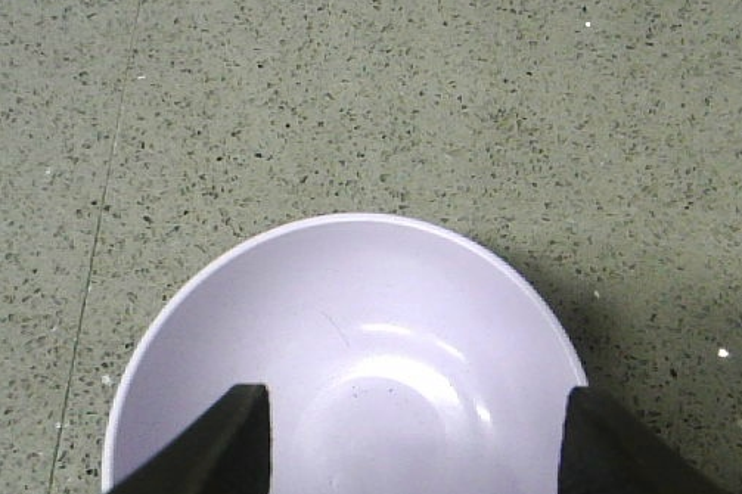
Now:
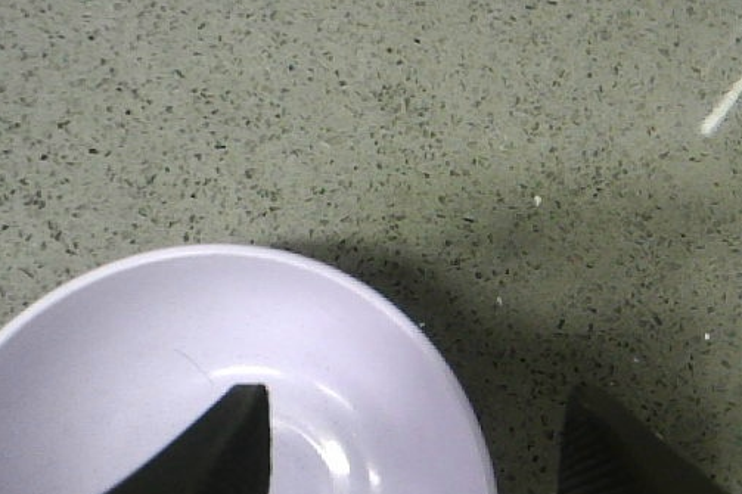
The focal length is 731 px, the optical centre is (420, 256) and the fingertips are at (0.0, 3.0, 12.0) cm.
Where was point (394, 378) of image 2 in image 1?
[510, 339]
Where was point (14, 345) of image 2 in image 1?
[210, 283]
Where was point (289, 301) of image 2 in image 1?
[422, 267]
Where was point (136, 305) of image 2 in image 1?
[297, 265]
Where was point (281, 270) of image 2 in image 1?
[419, 238]
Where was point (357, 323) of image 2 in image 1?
[480, 286]
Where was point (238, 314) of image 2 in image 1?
[376, 280]
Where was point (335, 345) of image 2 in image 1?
[457, 309]
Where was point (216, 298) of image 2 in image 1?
[361, 263]
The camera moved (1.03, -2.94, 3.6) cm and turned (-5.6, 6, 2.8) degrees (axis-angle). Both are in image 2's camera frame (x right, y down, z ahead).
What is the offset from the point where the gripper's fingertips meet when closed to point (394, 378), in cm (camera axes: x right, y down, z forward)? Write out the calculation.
In image 1: (510, 339)
Lens distortion: small
Without the rotation = (510, 339) rotated by (5.6, -6, -2.8) degrees = (435, 264)
Parallax in y = 264 − 378 = -114 px
Pixels from centre = 264 − 256 = 8 px
Depth = (focal length × move down − pixels from centre × move ahead) / parallax = (731 × (-2.94) − 8 × 3.6) / (-114) = (-2149.14 − 28.8) / (-114) = -2177.94 / (-114) = 19.1 cm
Right of the camera = (x − centre x) × depth / focal length = (394 − 420) × 19.1 / 731 = -0.7 cm
Down from the camera = (y − centre y) × depth / focal length = (378 − 256) × 19.1 / 731 = 3.2 cm
From the fingertips = (right, down, depth) − fingertips = (-0.7, 3.2, 19.1) − (0.0, 3.0, 12.0) = (-0.7, 0.2, 7.1) cm
Between the fingers? no
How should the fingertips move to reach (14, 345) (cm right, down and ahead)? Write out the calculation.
In image 1: (210, 283)
Lens distortion: small
Without the rotation = (210, 283) rotated by (5.6, -6, -2.8) degrees = (124, 224)
Parallax in y = 224 − 345 = -121 px
Pixels from centre = 224 − 256 = -32 px
Depth = (focal length × move down − pixels from centre × move ahead) / parallax = (731 × (-2.94) − (-32) × 3.6) / (-121) = (-2149.14 − (-115.2)) / (-121) = -2033.94 / (-121) = 16.8 cm
Right of the camera = (x − centre x) × depth / focal length = (14 − 420) × 16.8 / 731 = -9.3 cm
Down from the camera = (y − centre y) × depth / focal length = (345 − 256) × 16.8 / 731 = 2.0 cm
From the fingertips = (right, down, depth) − fingertips = (-9.3, 2.0, 16.8) − (0.0, 3.0, 12.0) = (-9.3, -1.0, 4.8) cm
Between the fingers? no
